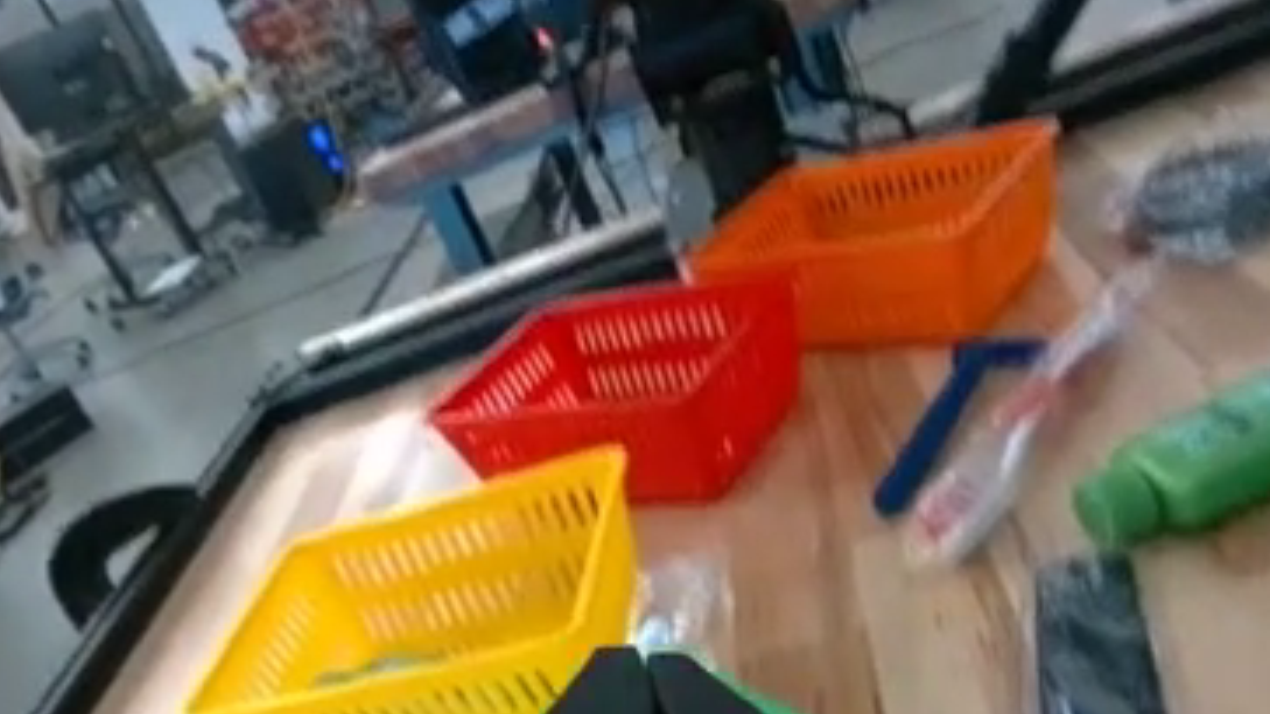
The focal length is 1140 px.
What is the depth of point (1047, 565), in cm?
34.5
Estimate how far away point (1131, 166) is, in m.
0.57
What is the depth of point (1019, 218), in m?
0.50
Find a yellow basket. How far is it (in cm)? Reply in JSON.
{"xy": [435, 610], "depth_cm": 45.7}
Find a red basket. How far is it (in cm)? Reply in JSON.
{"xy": [652, 365], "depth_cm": 55.7}
